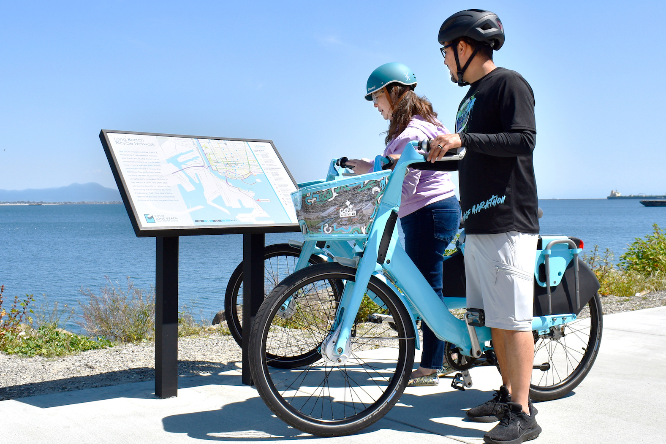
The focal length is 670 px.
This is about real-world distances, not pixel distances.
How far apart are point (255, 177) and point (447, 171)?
1465 mm

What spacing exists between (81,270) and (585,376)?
2994 centimetres

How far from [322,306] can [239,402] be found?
0.81m

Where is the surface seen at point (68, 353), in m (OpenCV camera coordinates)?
(-2.26, 1.13, 5.87)

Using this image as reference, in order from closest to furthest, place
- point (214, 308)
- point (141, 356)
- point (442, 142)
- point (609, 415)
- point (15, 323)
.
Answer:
point (442, 142), point (609, 415), point (141, 356), point (15, 323), point (214, 308)

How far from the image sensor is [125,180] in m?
3.83

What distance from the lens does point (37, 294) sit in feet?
63.3

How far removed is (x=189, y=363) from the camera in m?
5.13

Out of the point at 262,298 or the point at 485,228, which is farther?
the point at 262,298

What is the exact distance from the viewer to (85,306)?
827cm

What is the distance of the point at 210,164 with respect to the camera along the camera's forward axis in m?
4.32

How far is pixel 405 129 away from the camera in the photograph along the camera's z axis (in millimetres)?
3873

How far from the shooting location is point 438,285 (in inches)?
161

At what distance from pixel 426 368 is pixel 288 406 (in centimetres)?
134

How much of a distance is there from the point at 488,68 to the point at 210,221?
1.78 metres

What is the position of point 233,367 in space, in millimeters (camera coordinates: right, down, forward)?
(-727, 1066, 4995)

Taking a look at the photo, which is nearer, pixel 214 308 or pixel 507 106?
pixel 507 106

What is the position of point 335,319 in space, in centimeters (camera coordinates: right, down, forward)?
(2, 49, 339)

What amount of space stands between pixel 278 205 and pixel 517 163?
1.67 meters

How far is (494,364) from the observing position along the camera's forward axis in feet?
11.9

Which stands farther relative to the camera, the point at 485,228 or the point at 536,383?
the point at 536,383

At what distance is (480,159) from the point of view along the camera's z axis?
328 centimetres

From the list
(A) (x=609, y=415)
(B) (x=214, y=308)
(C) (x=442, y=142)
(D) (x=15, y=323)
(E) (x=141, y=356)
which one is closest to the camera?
(C) (x=442, y=142)
